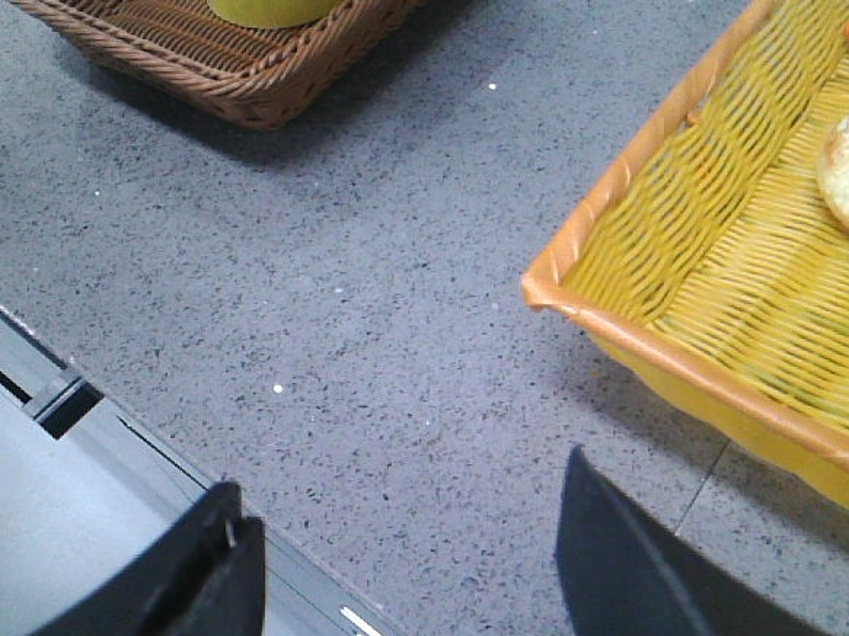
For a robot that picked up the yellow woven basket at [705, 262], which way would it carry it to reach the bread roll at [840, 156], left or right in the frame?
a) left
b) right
b
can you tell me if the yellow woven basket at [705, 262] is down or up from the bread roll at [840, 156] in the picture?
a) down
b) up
a
